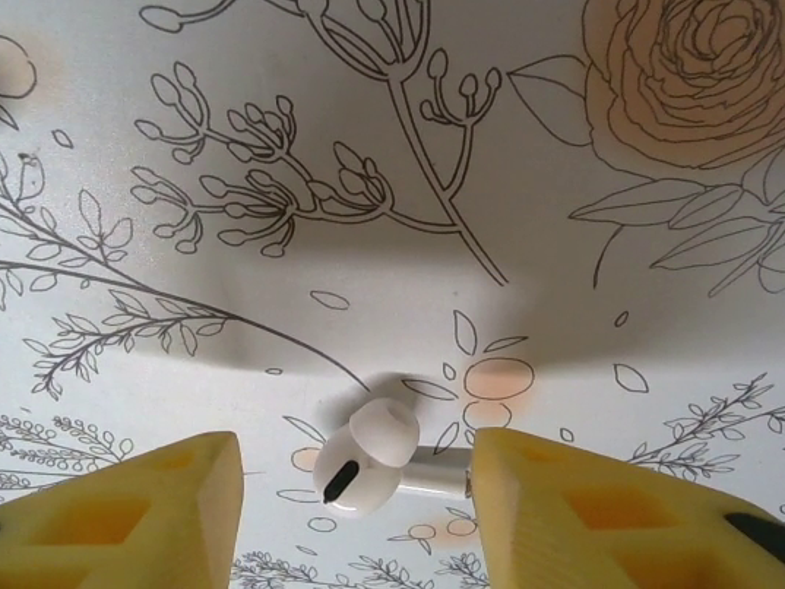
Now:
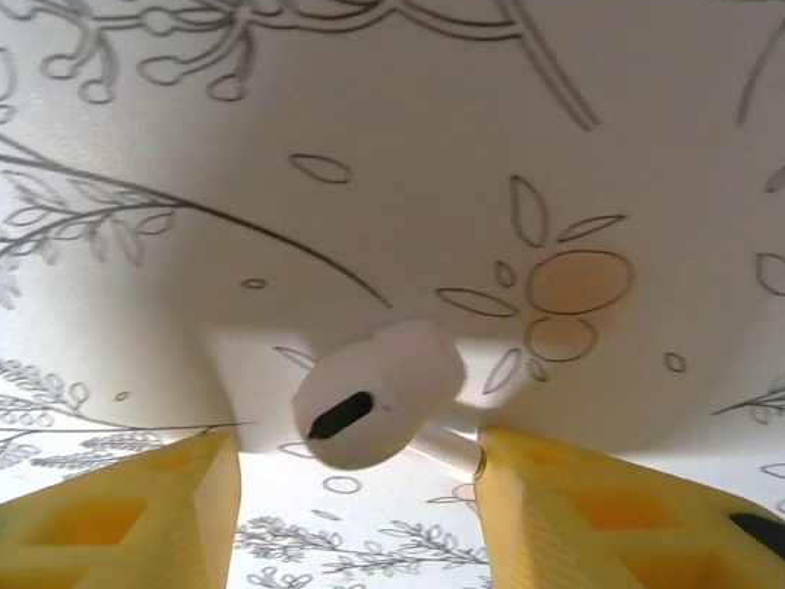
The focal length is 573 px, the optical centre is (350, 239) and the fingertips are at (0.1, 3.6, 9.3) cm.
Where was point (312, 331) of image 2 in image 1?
[312, 405]
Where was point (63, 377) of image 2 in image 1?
[116, 434]
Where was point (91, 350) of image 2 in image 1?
[142, 414]
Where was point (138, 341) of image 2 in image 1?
[180, 408]
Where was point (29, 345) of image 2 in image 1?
[95, 409]
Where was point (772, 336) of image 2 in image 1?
[630, 418]
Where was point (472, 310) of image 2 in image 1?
[427, 395]
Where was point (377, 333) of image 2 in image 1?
[359, 408]
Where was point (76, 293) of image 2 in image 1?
[141, 372]
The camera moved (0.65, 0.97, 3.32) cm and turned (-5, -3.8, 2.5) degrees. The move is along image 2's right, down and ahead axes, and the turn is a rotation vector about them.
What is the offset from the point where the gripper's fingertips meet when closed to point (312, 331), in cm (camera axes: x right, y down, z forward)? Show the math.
Match in image 1: (312, 405)
Lens distortion: small
Corrected for the turn = (312, 405) rotated by (5, 3.8, -2.5) degrees = (356, 352)
Parallax in x = 356 − 312 = 44 px
Pixels from centre = 356 − 350 = 6 px
Depth = (focal length × move right − pixels from centre × move ahead) ÷ parallax = (573 × 0.65 − 6 × 3.32) ÷ 44 = (372.45 − 19.92) ÷ 44 = 352.53 ÷ 44 = 8.0 cm
Right of the camera = (x − centre x) × depth ÷ focal length = (312 − 350) × 8.0 ÷ 573 = -0.5 cm
Down from the camera = (y − centre y) × depth ÷ focal length = (331 − 239) × 8.0 ÷ 573 = 1.3 cm
From the fingertips = (right, down, depth) − fingertips = (-0.5, 1.3, 8.0) − (0.1, 3.6, 9.3) = (-0.6, -2.3, -1.3) cm
Between the fingers? no
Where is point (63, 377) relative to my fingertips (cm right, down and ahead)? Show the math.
Match in image 1: (116, 434)
Lens distortion: small
Corrected for the turn = (116, 434) rotated by (5, 3.8, -2.5) degrees = (172, 384)
Parallax in x = 172 − 63 = 109 px
Pixels from centre = 172 − 350 = -178 px
Depth = (focal length × move right − pixels from centre × move ahead) ÷ parallax = (573 × 0.65 − (-178) × 3.32) ÷ 109 = (372.45 − (-590.96)) ÷ 109 = 963.41 ÷ 109 = 8.8 cm
Right of the camera = (x − centre x) × depth ÷ focal length = (63 − 350) × 8.8 ÷ 573 = -4.4 cm
Down from the camera = (y − centre y) × depth ÷ focal length = (377 − 239) × 8.8 ÷ 573 = 2.1 cm
From the fingertips = (right, down, depth) − fingertips = (-4.4, 2.1, 8.8) − (0.1, 3.6, 9.3) = (-4.5, -1.5, -0.5) cm
Between the fingers? maybe
